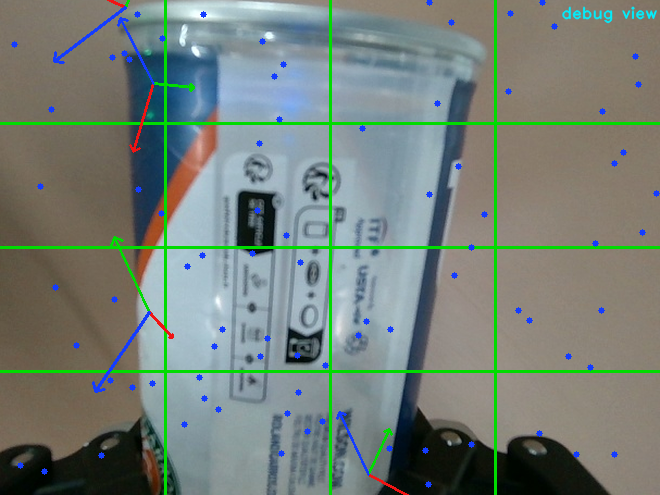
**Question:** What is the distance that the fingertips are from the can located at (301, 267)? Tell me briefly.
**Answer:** Approximately 3.9in.

